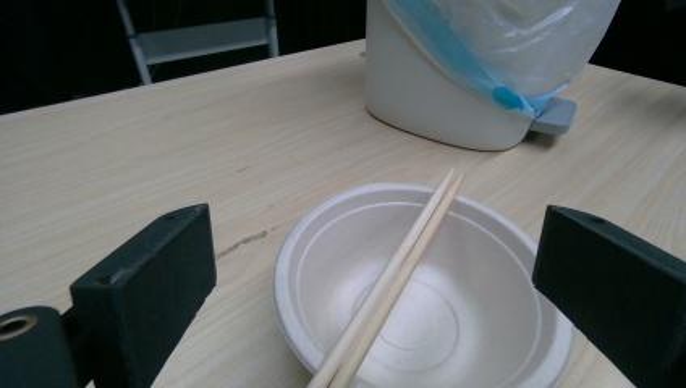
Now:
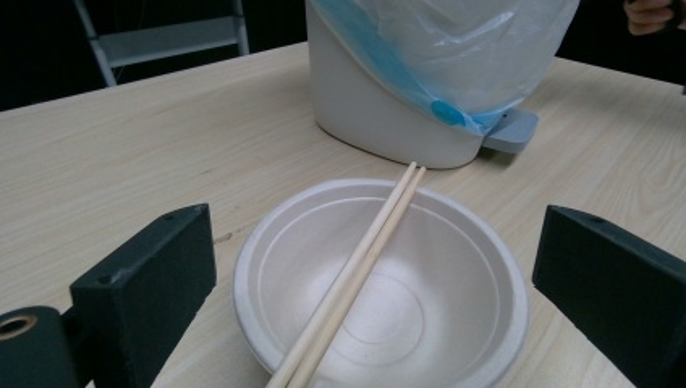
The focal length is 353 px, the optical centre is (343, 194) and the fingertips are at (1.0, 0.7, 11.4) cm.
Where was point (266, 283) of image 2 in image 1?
[304, 282]
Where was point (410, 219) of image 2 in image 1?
[447, 226]
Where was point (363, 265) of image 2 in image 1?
[403, 270]
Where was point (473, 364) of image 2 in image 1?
[514, 378]
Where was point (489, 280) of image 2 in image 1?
[529, 292]
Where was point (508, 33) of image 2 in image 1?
[567, 25]
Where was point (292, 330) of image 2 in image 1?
[327, 331]
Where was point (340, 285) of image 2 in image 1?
[381, 289]
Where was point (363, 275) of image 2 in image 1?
[404, 281]
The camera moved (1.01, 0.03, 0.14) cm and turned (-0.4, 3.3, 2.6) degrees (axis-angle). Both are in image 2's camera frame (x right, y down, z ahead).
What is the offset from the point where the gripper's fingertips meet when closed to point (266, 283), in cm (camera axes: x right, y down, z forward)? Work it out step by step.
In image 1: (304, 282)
Lens distortion: small
Corrected for the turn = (304, 282) rotated by (0.4, -3.3, -2.6) degrees = (287, 282)
Parallax in x = 287 - 266 = 21 px
Pixels from centre = 287 - 343 = -56 px
Depth = (focal length · move right - pixels from centre · move ahead) / parallax = (353 · 1.01 - (-56) · 0.14) / 21 = (356.53 - (-7.84)) / 21 = 364.37 / 21 = 17.4 cm
Right of the camera = (x - centre x) · depth / focal length = (266 - 343) · 17.4 / 353 = -3.8 cm
Down from the camera = (y - centre y) · depth / focal length = (283 - 194) · 17.4 / 353 = 4.4 cm
From the fingertips = (right, down, depth) - fingertips = (-3.8, 4.4, 17.4) - (1.0, 0.7, 11.4) = (-4.8, 3.7, 6.0) cm
Would closing now pinch that exact spot? no
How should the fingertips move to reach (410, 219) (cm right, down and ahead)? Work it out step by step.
In image 1: (447, 226)
Lens distortion: small, but the parallax is too slight for a reliable depth
Estimated depth ≈ 21.2 cm
Right of the camera = (x - centre x) · depth / focal length = (410 - 343) · 21.2 / 353 = 4.0 cm
Down from the camera = (y - centre y) · depth / focal length = (219 - 194) · 21.2 / 353 = 1.5 cm
From the fingertips = (right, down, depth) - fingertips = (4.0, 1.5, 21.2) - (1.0, 0.7, 11.4) = (3.0, 0.8, 9.8) cm
Would closing now pinch that exact spot? no
